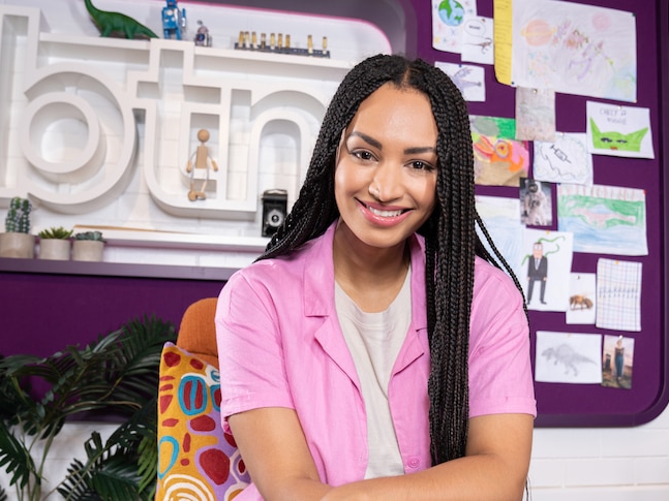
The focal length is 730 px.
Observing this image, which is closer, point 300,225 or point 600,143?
point 300,225

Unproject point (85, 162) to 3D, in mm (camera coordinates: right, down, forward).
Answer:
(-931, -329, 2677)

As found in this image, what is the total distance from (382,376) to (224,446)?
1.12ft

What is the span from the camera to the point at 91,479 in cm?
205

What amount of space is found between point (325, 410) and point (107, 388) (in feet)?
3.85

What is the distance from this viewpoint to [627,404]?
3047 mm

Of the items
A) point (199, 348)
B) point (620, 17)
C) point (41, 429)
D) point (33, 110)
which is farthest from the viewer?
point (620, 17)

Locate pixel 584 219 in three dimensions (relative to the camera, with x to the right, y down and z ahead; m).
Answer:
(1.02, -0.13, 3.03)

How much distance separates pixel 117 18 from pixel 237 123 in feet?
2.03

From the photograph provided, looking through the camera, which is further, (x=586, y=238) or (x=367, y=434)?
(x=586, y=238)

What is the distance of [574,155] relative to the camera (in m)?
3.05

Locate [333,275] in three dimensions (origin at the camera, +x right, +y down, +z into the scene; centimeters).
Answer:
(0, 5, 138)

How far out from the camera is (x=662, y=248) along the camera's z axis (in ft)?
10.2

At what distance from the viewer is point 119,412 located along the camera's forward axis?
8.06 feet

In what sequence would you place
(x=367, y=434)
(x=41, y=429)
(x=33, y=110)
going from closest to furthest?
1. (x=367, y=434)
2. (x=41, y=429)
3. (x=33, y=110)

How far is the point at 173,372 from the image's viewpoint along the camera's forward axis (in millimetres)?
1452

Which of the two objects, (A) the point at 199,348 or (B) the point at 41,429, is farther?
(B) the point at 41,429

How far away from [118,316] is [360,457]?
1528 mm

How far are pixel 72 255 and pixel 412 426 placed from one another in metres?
1.73

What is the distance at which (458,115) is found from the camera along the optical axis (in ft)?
4.23

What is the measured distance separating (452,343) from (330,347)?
214 millimetres

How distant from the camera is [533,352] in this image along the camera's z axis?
116 inches

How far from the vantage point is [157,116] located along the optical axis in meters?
2.88
